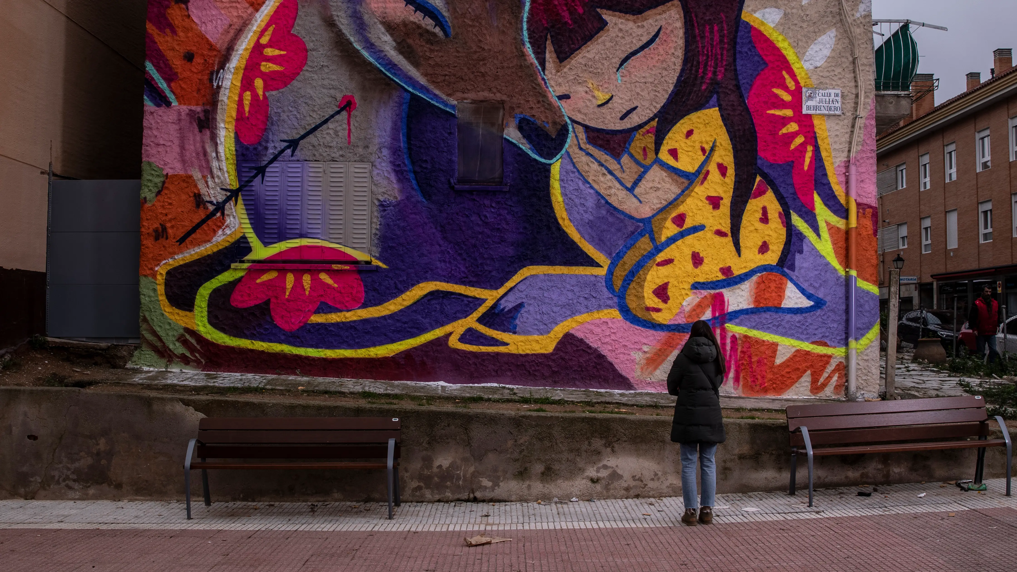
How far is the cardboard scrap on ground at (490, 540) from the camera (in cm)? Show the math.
Edge pixels: (467, 545), (510, 538)
True span ≈ 31.7 cm
Span in pixels = sqrt((510 - 467)^2 + (545 - 538)^2) = 44 px
Focal length ≈ 700 px
Depth = focal length * true span / span in pixels = 700 * 31.7 / 44 = 504.3 cm
